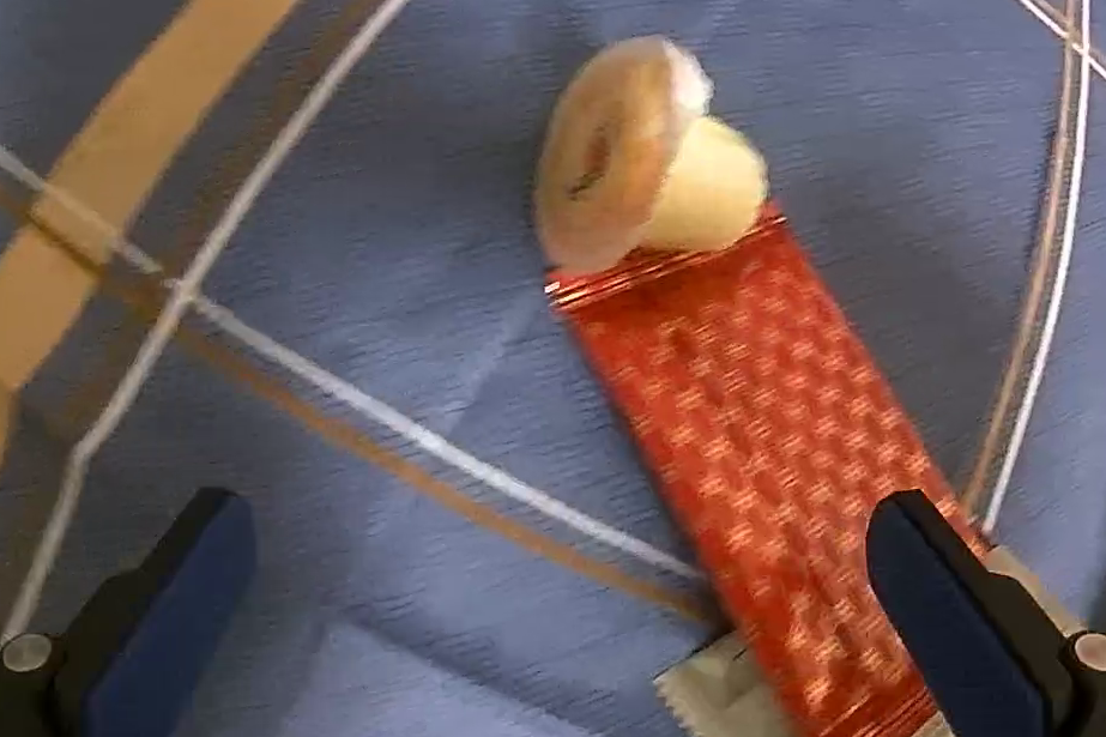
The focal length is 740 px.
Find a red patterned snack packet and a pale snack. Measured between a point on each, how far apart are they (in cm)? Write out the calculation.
Red patterned snack packet: pixel (769, 428), depth: about 14.4 cm
Pale snack: pixel (635, 169), depth: about 12.8 cm
Gap in the image plane: about 5.8 cm
Depth gap = 14.4 - 12.8 = 1.6 cm
Straight-line distance = sqrt(gap in the image plane^2 + depth gap^2) = sqrt(5.8^2 + 1.6^2) = 6.0 cm
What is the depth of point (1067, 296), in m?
0.190
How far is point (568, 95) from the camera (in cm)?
15.6
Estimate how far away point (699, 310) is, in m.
0.156
